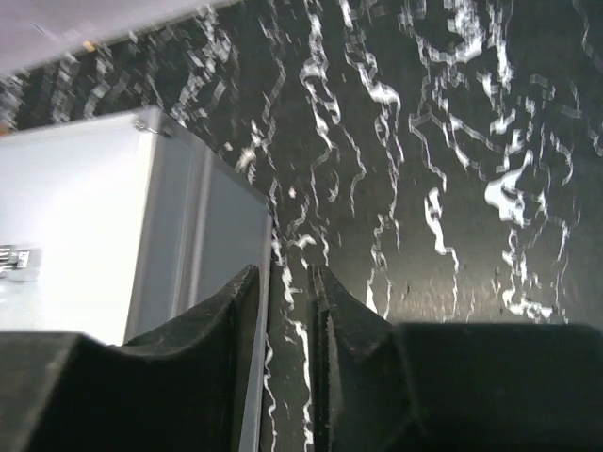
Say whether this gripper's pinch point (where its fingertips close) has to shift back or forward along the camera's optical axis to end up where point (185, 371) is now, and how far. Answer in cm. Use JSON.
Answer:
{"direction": "back", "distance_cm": 9.8}

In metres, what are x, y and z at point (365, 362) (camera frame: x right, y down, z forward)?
(0.008, 0.016, 0.045)

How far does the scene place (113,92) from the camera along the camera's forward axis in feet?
1.487

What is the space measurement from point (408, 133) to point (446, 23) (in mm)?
114

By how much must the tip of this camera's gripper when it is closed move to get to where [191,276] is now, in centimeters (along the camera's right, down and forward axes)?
(-5.5, 1.0, 6.1)

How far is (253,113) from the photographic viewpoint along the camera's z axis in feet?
1.232

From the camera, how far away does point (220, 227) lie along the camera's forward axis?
0.794ft

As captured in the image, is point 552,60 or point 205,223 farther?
point 552,60

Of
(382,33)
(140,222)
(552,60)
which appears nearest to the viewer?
(140,222)

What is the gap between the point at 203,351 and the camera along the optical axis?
64 millimetres

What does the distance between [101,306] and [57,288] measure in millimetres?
30

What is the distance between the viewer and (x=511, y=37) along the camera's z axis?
1.020 ft

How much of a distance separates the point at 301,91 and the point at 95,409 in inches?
14.32

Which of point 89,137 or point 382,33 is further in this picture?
point 382,33

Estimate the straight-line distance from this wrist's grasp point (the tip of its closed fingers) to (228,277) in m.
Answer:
0.110

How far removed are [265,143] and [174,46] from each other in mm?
196

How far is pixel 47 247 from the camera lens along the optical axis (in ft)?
0.626

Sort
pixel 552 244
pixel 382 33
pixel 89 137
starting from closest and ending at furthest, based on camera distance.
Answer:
pixel 89 137 → pixel 552 244 → pixel 382 33

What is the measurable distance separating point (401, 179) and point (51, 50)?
528 millimetres

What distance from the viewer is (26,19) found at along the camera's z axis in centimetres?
48.8

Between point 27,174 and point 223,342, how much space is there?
0.201 metres

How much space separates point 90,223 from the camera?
0.187m

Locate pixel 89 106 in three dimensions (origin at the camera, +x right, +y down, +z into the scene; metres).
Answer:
(-0.268, -0.154, 0.461)

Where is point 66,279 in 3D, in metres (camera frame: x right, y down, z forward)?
(-0.117, 0.025, 0.182)

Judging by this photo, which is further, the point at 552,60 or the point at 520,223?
the point at 552,60

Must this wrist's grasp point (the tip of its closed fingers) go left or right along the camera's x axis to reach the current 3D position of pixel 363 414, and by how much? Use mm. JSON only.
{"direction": "right", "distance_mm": 18}

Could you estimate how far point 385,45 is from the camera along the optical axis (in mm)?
347
